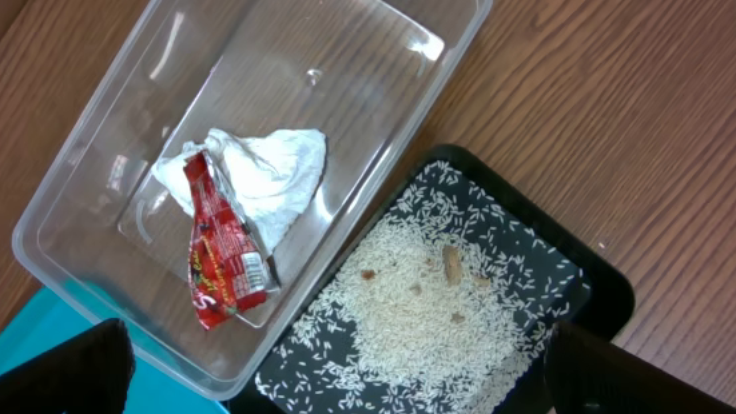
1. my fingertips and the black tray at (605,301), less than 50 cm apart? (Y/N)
Y
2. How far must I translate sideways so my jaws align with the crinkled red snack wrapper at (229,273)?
8.7 cm left
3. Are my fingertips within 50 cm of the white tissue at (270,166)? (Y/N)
Y
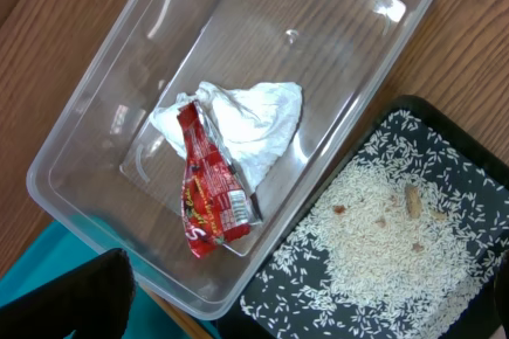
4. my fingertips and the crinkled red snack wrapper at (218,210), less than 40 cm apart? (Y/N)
Y
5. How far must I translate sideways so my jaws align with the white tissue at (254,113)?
5.5 cm left
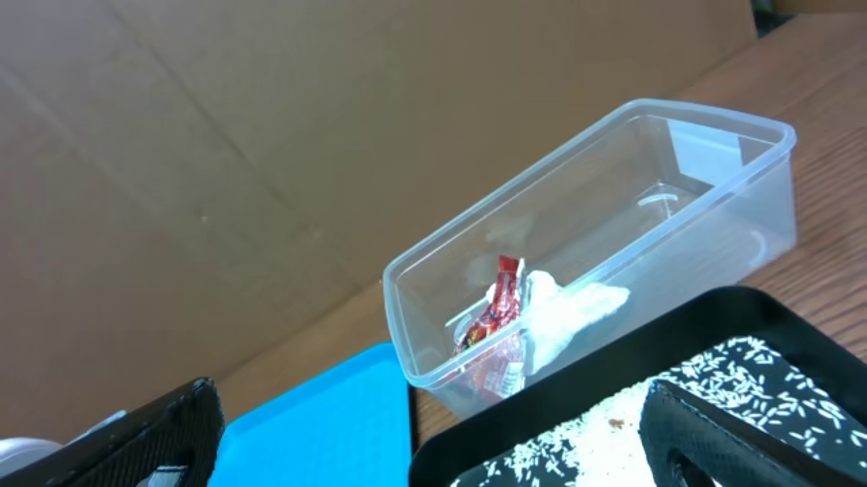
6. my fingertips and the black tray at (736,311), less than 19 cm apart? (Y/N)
N
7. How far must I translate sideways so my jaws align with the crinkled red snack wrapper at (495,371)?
4.5 cm right
